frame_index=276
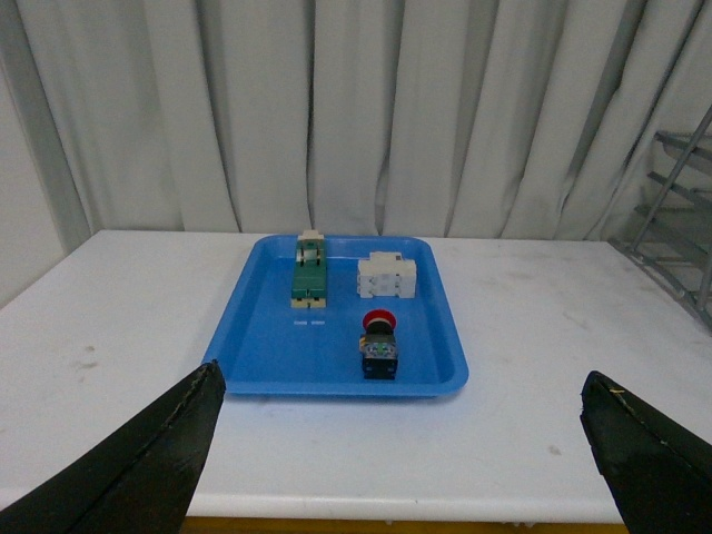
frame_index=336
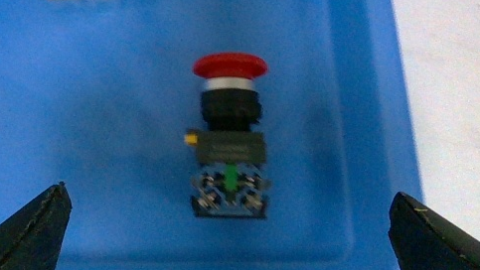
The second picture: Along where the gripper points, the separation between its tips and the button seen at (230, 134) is 2.7 in.
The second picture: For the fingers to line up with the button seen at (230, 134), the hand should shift 0.4 in right.
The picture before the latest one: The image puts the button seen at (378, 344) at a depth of 18.0 in.
